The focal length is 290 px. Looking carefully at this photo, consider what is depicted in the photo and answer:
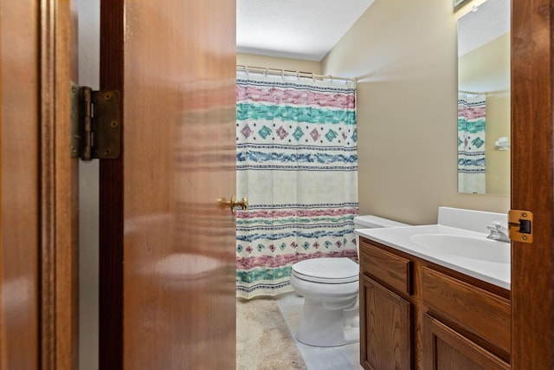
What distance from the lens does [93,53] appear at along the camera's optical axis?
1.30 feet

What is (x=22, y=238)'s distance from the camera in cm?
28

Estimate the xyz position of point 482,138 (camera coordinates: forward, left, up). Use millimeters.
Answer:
(1390, -990, 225)

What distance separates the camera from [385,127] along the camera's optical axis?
2.17 m

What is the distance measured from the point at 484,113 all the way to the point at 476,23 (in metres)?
0.45

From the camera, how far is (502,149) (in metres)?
1.29

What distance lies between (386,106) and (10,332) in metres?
2.29

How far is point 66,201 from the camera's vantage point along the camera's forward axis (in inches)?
13.2

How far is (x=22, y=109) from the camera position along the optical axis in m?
0.28

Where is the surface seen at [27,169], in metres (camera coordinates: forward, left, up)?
(0.29, 0.25, 0.02)

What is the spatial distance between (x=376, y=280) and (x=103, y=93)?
4.36 feet

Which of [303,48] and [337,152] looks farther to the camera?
[303,48]

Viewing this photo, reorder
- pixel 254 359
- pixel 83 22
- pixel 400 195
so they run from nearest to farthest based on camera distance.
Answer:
pixel 83 22 → pixel 254 359 → pixel 400 195

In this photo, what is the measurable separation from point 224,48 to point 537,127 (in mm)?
824

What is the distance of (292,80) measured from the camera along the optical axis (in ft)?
8.26

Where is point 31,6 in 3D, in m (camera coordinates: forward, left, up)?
(0.30, 0.25, 0.18)

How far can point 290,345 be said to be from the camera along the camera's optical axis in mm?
1789

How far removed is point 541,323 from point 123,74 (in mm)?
849

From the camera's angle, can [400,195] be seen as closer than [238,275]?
Yes

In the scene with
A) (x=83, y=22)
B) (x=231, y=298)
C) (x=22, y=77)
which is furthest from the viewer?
(x=231, y=298)

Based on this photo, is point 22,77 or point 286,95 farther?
point 286,95

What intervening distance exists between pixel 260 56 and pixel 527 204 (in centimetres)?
309

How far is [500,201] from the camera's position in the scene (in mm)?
1306
